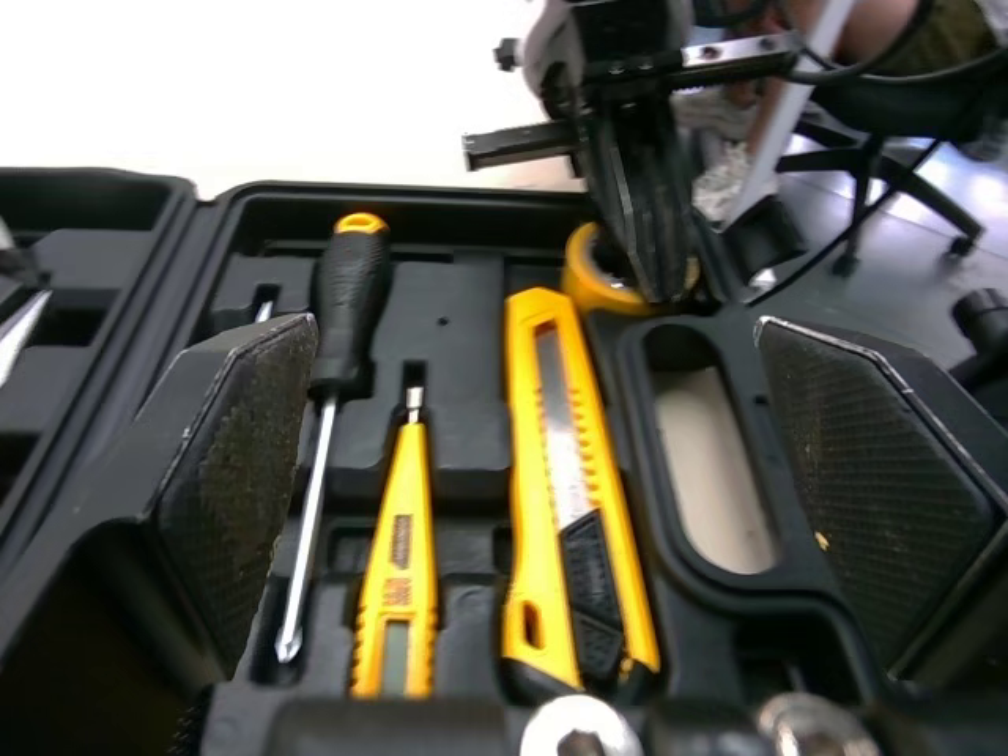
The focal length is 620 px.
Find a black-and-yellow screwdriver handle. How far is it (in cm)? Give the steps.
Pixel: (400, 581)
Opposite edges: (369, 558), (433, 563)
Size in pixels = √((433 - 369)² + (563 - 558)²) = 64 px
Physical size ≈ 1.6 cm
Distance = focal length · physical size / size in pixels = 620 · 1.6 / 64 = 15.5 cm
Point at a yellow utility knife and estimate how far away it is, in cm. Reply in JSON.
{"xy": [578, 630], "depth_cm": 14.8}
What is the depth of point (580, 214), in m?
0.242
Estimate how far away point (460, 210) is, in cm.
24.0
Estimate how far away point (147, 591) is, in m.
0.058
